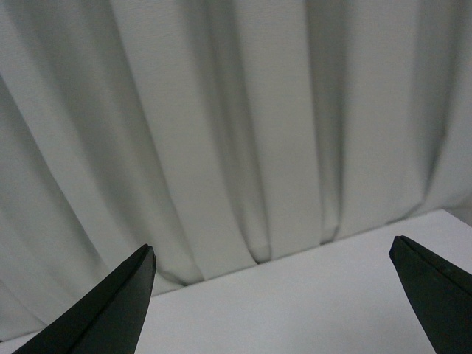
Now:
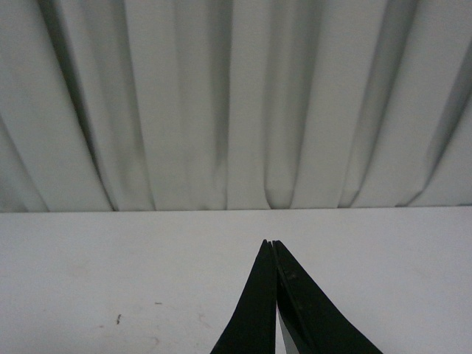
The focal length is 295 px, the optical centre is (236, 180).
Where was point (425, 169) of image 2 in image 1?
[331, 203]
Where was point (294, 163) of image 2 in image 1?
[180, 234]
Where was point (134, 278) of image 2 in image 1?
out of view
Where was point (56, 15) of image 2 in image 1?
out of view
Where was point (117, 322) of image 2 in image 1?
out of view
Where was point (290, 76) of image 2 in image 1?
[130, 148]
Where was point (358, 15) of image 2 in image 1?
[168, 71]
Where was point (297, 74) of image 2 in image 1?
[138, 144]
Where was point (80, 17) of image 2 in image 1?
out of view
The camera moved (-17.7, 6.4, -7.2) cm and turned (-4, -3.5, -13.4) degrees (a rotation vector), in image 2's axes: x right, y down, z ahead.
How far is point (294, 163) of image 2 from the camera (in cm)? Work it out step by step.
In image 1: (180, 234)
Lens distortion: small
Corrected for the turn = (180, 234) rotated by (4, 3.5, 13.4) degrees = (190, 201)
Parallax in x = 190 - 294 = -104 px
Pixels from centre = 190 - 236 = -46 px
Depth = (focal length × move right - pixels from centre × move ahead) / parallax = (295 × (-17.7) - (-46) × (-7.2)) / (-104) = (-5221.5 - 331.2) / (-104) = -5552.7 / (-104) = 53.4 cm
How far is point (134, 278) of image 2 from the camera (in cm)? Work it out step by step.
In image 1: out of view, so can't triangulate
Depth ≈ 46.7 cm
